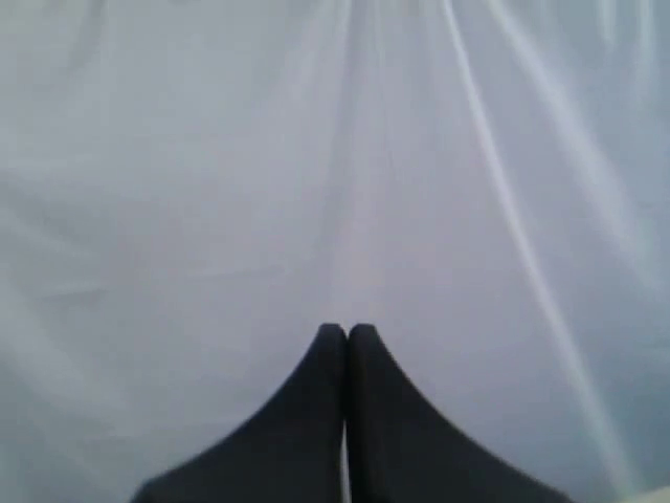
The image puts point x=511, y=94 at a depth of 15.5 in.
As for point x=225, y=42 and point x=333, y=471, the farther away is point x=225, y=42.
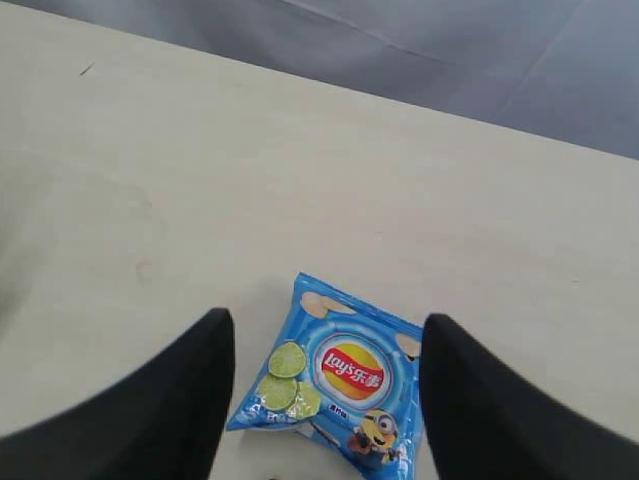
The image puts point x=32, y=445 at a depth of 2.4 in.
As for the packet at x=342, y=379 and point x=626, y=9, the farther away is point x=626, y=9.
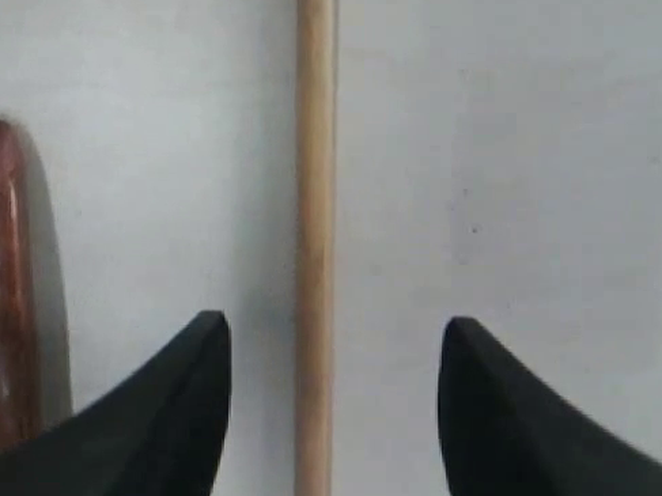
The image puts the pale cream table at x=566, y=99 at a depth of 5.5 in.
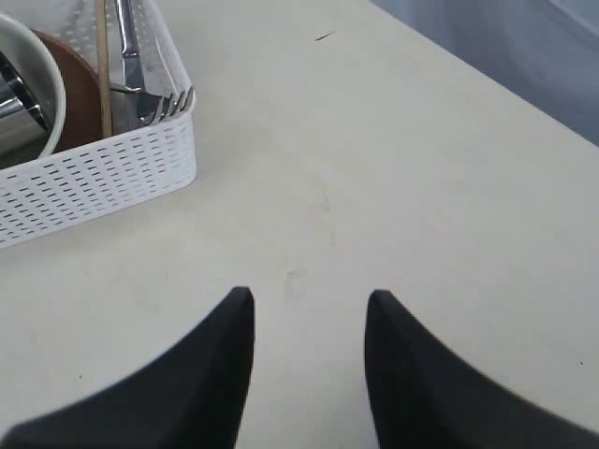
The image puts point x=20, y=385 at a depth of 11.4 in.
